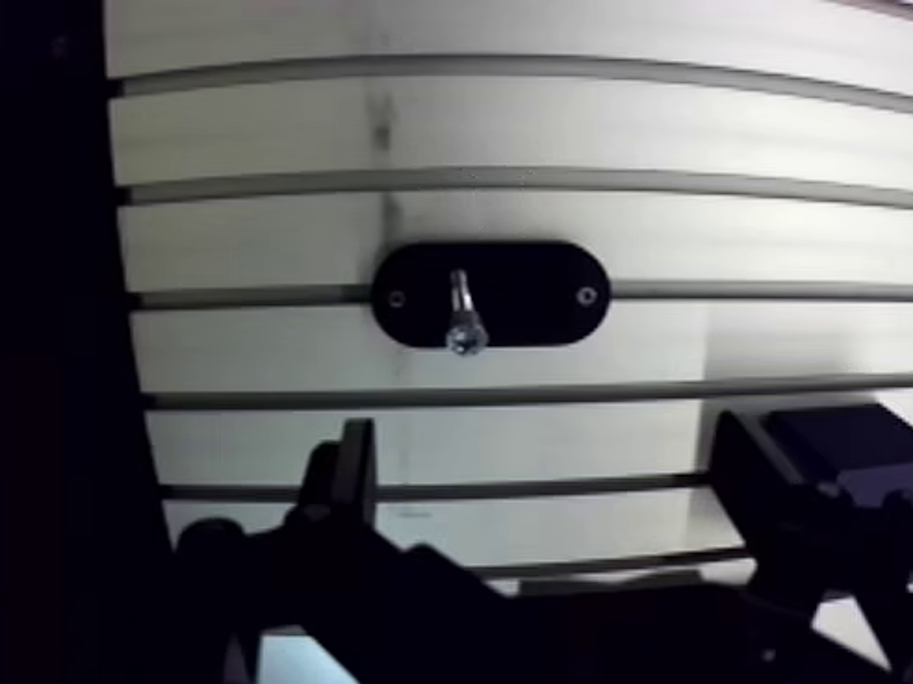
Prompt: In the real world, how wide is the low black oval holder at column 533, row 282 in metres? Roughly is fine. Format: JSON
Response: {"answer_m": 0.05}

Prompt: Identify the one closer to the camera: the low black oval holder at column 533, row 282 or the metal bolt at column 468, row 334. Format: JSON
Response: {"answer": "metal bolt"}

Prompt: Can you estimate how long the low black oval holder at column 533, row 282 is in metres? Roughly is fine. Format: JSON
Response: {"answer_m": 0.10}

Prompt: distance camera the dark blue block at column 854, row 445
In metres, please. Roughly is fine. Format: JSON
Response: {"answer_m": 0.29}

